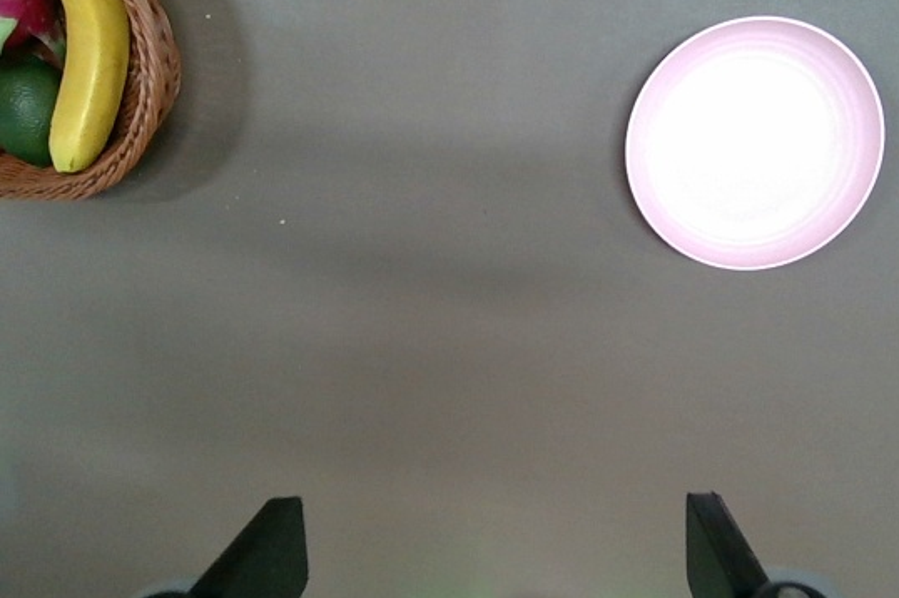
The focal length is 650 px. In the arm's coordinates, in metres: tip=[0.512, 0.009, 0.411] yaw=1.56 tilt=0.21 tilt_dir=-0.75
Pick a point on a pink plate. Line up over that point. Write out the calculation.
Pink plate: pixel (757, 142)
Where the gripper would land: (588, 213)
Gap right in the picture ~ 0.131 m
Gap up in the picture ~ 0.059 m
Picture right, in the arm's axes = (cos(yaw), sin(yaw)) = (cos(1.56), sin(1.56)) = (0.011, 1.000)
Picture up, in the arm's axes = (-sin(yaw), cos(yaw)) = (-1.000, 0.011)
Move = gap right * picture right + gap up * picture up = 0.131 * (0.011, 1.000) + 0.059 * (-1.000, 0.011) = (-0.058, 0.132) m
Target = tip + move = (0.512, 0.009) + (-0.058, 0.132) = (0.454, 0.141) m
Length of the move = sqrt((-0.058)**2 + 0.132**2) = 0.144 m
Already lined up (within 0.02 m)? 0.144 >= 0.02, so no
